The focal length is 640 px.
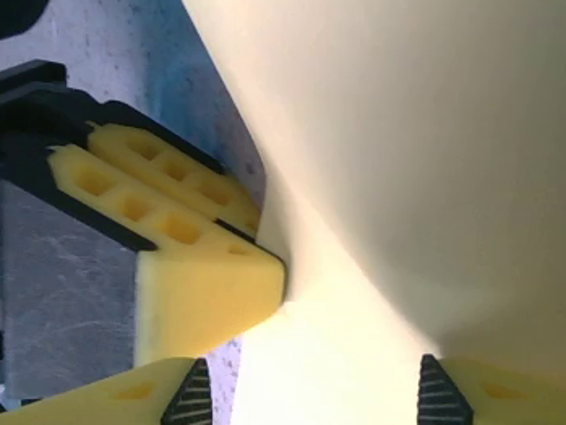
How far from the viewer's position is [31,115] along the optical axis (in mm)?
165

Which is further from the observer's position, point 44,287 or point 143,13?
point 143,13

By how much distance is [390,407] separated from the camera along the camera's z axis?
13.5 cm

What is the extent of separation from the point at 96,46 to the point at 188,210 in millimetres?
145

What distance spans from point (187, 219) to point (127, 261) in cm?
2.1

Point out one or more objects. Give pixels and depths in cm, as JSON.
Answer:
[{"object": "paper", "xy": [482, 81], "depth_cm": 8.5}]

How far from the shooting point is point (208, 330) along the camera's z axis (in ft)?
0.496

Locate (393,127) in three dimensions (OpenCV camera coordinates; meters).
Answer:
(0.018, -0.014, 0.101)

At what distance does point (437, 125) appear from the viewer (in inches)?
3.69

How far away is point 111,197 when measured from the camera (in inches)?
5.72

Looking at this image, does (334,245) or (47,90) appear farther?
(47,90)

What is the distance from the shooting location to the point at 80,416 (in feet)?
0.241

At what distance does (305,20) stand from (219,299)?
6.9 centimetres

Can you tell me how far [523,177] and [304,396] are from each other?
0.100m

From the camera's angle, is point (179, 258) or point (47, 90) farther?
point (47, 90)

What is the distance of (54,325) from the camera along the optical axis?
0.148m

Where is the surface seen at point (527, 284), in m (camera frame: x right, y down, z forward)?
(0.035, 0.010, 0.092)

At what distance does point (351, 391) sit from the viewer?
148mm
